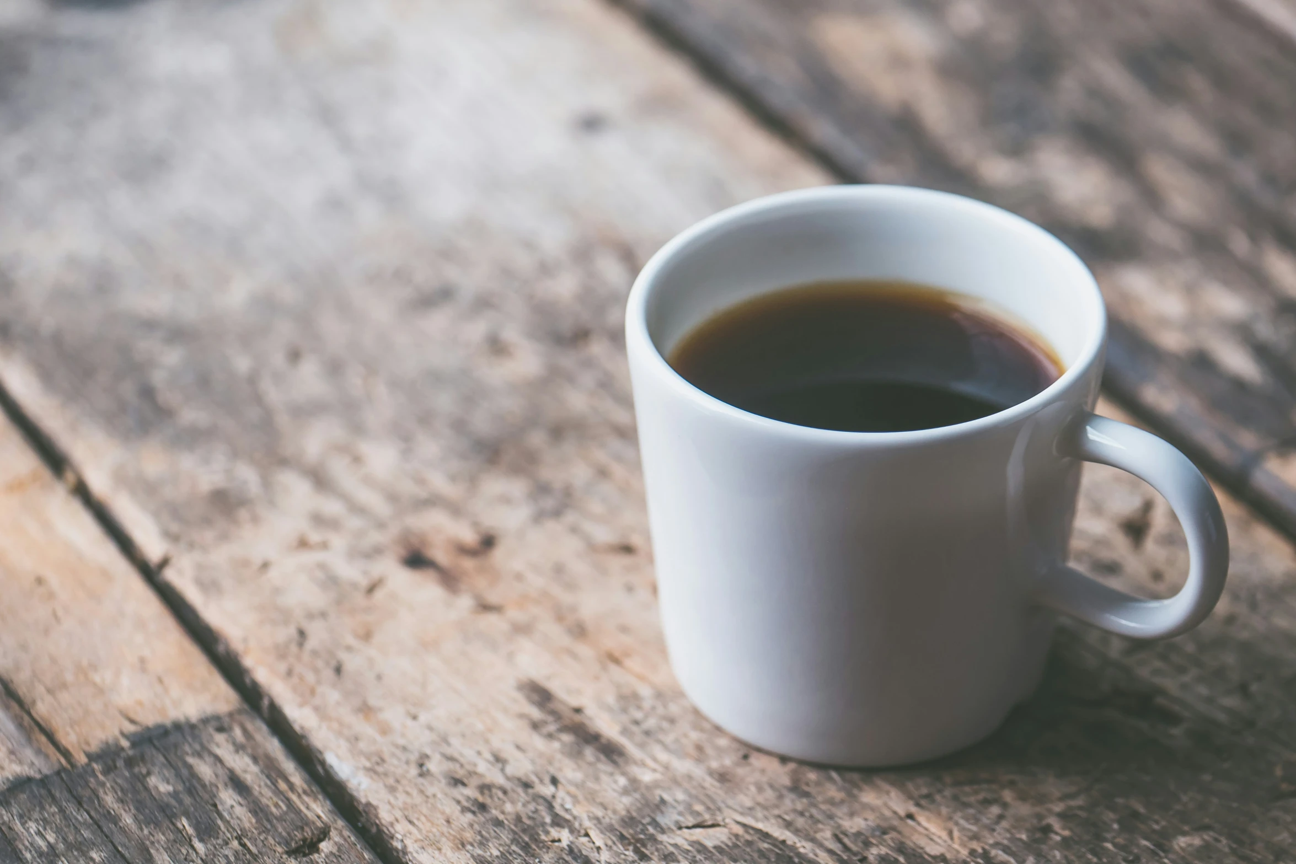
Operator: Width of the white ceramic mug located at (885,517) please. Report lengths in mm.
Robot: 94 mm or so.
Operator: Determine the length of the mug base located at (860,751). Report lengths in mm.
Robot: 63 mm end to end.
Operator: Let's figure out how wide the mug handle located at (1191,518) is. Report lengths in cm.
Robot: Somewhere near 3.2 cm.
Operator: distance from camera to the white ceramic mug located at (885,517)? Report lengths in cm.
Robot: Its depth is about 33.7 cm.
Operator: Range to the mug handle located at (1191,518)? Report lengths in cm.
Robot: 33.7 cm, roughly.
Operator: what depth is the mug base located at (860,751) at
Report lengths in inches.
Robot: The mug base located at (860,751) sits about 14.7 in away.
